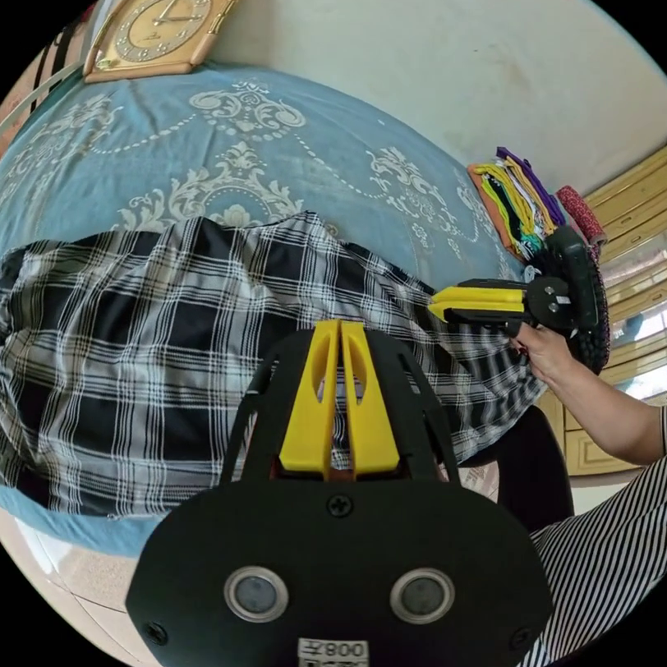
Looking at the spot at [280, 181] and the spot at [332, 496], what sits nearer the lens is the spot at [332, 496].
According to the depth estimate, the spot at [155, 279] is 181 mm from the camera.
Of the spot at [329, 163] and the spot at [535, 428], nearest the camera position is the spot at [329, 163].
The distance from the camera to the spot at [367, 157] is 437 mm.
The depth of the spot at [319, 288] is 271 mm.
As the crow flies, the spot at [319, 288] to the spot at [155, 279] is 180 mm.
